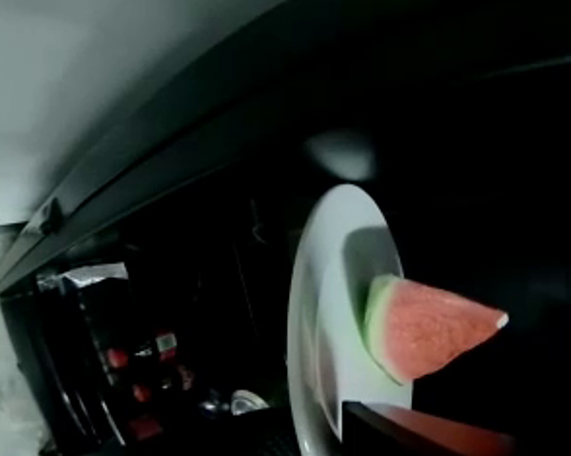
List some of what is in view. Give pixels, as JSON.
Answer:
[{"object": "watermelon wedge", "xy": [428, 328]}]

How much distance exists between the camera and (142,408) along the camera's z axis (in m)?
0.389

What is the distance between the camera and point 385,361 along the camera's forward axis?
5.17 inches

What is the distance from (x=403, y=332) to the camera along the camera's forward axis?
0.422 feet

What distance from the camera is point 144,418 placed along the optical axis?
0.383 meters
